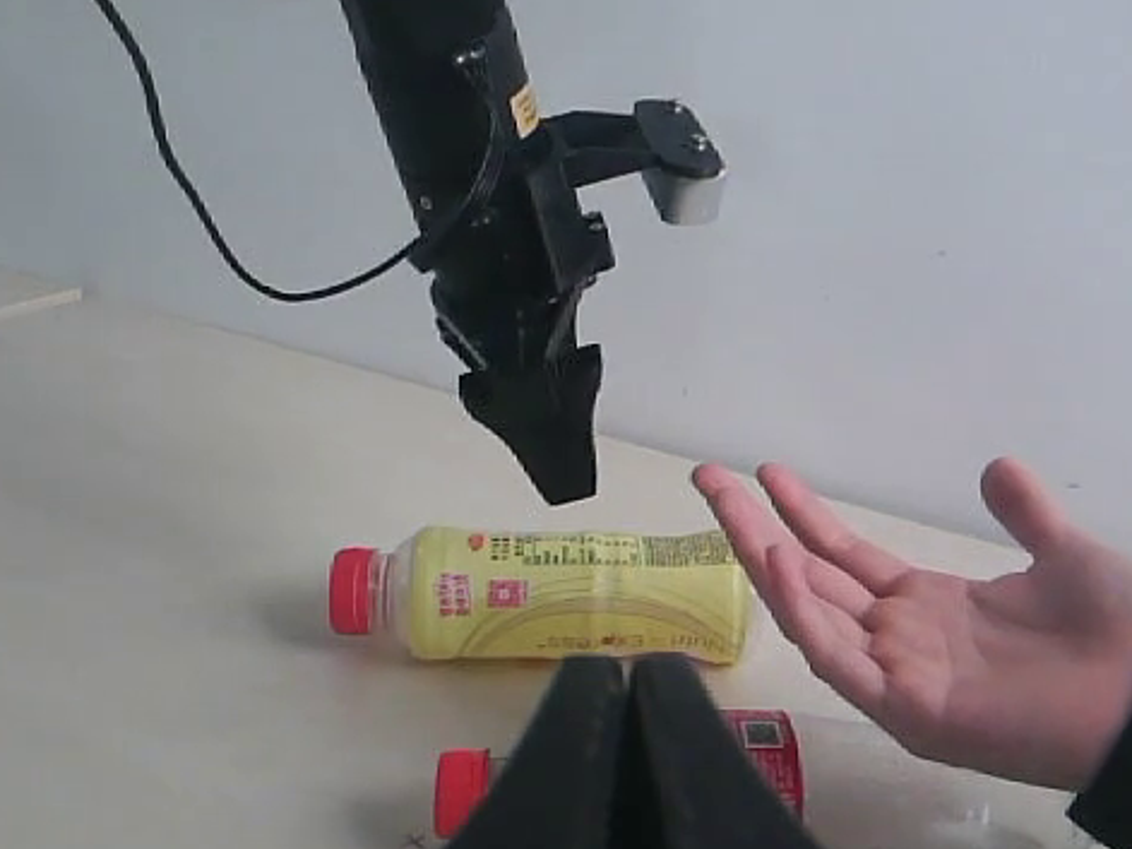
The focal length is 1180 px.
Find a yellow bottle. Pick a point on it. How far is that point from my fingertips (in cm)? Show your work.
Where the fingertips would meet: at (634, 746), depth ~ 12.0 cm
Yellow bottle: at (460, 592), depth ~ 52.4 cm
Ahead = object depth - fingertip depth = 52.4 - 12.0 = 40.4 cm
Right of the fingertips ~ -7.2 cm
Down from the fingertips ~ 4.6 cm
Distance = sqrt(ahead**2 + right**2 + down**2) = sqrt(40.4**2 + (-7.2)**2 + 4.6**2) = 41.3 cm
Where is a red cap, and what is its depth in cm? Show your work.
Location: (352, 616)
Edge pixels: (349, 634), (355, 550)
Size in the image = sqrt((355 - 349)**2 + (634 - 550)**2) = 84 px
Physical size ~ 3.8 cm
Distance from the camera = focal length * physical size / size in the image = 1180 * 3.8 / 84 = 53.4 cm
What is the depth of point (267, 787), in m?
0.476
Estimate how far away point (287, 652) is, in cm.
56.1
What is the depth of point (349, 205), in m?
0.860
